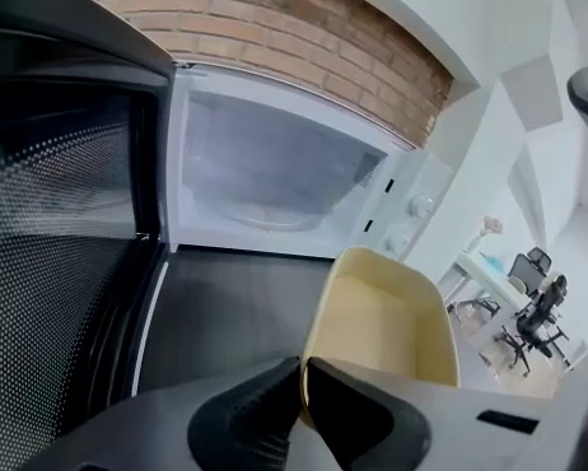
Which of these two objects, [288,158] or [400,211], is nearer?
[400,211]

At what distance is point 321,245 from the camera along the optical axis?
34.8cm

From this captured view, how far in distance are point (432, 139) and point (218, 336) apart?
93.1cm

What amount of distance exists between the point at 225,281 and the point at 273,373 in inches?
7.71

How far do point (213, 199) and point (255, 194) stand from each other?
11.0 cm

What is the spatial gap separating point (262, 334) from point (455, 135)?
0.86 m

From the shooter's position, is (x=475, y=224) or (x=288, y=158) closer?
(x=288, y=158)

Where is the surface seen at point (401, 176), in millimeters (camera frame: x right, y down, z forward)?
(173, -102, 288)

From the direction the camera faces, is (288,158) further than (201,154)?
Yes

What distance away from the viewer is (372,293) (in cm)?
17.4

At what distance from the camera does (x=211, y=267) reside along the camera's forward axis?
0.27 m

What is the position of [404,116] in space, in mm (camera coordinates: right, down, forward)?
(388, -447, 600)

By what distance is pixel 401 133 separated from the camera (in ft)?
2.08

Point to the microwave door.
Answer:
(12,274)

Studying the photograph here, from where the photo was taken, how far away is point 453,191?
1.892ft

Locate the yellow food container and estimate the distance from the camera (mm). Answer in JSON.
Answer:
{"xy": [386, 320], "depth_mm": 155}

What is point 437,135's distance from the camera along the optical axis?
622 millimetres

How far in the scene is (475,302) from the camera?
5.468 ft

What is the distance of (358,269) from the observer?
0.18m
